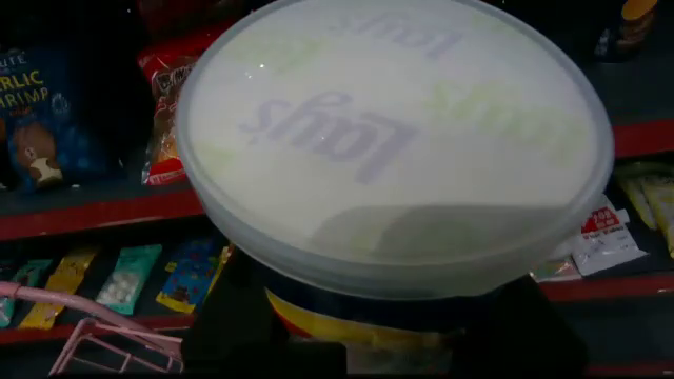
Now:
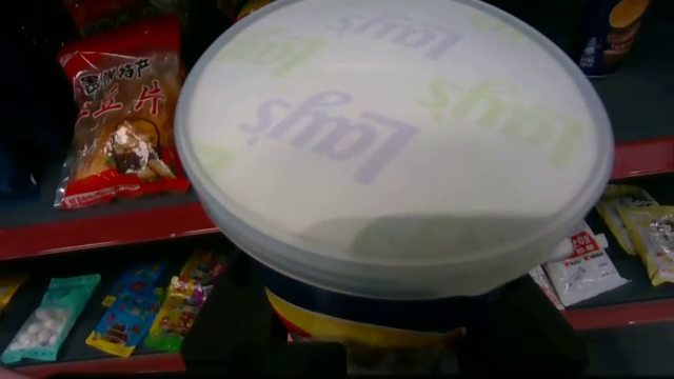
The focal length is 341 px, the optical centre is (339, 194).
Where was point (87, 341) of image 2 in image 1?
[157, 299]
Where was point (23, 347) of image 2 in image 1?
[106, 303]
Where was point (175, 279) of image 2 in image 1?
[225, 249]
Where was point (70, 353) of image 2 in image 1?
[143, 308]
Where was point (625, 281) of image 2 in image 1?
[643, 253]
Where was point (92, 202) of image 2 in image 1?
[170, 180]
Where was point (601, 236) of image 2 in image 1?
[623, 211]
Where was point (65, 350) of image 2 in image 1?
[139, 306]
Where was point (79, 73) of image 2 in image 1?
[155, 72]
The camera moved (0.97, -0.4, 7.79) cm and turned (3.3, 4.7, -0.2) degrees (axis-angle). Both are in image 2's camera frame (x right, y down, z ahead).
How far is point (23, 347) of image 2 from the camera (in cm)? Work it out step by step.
In image 1: (106, 303)
Lens distortion: small
Corrected for the turn = (106, 303) rotated by (-3.3, -4.7, 0.2) degrees = (56, 332)
Disparity in x = 56 - 23 = 33 px
Pixels from centre = 56 - 339 = -283 px
Depth = (focal length * move right - pixels from centre * move ahead) / disparity = (341 * 0.97 - (-283) * 7.79) / 33 = (330.77 - (-2204.57)) / 33 = 2535.34 / 33 = 76.8 cm
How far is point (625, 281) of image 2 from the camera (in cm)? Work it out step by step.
In image 1: (643, 253)
Lens distortion: small
Corrected for the turn = (643, 253) rotated by (-3.3, -4.7, 0.2) degrees = (599, 270)
Disparity in x = 599 - 625 = -26 px
Pixels from centre = 599 - 339 = 260 px
Depth = (focal length * move right - pixels from centre * move ahead) / disparity = (341 * 0.97 - 260 * 7.79) / (-26) = (330.77 - 2025.4) / (-26) = -1694.63 / (-26) = 65.2 cm
